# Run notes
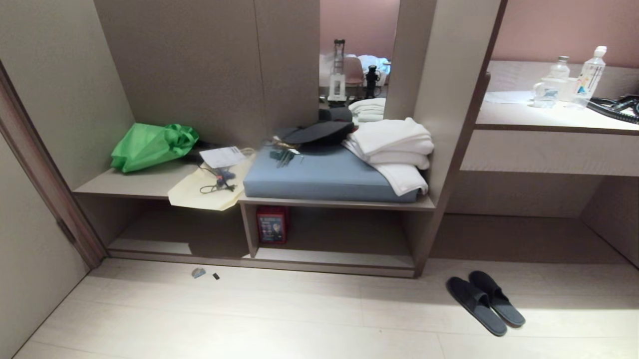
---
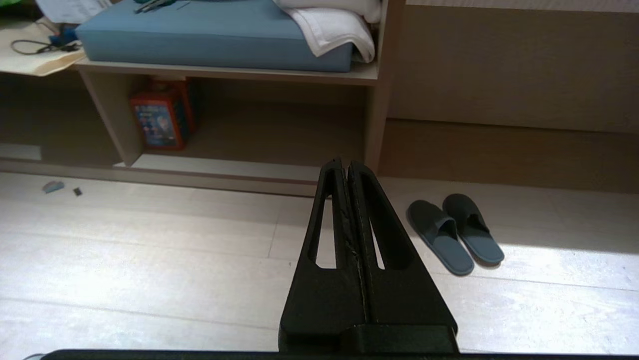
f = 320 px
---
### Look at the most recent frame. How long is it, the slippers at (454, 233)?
26.1 centimetres

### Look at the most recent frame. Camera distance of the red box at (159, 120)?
106.6 centimetres

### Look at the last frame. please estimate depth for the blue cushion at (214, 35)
79.1 centimetres

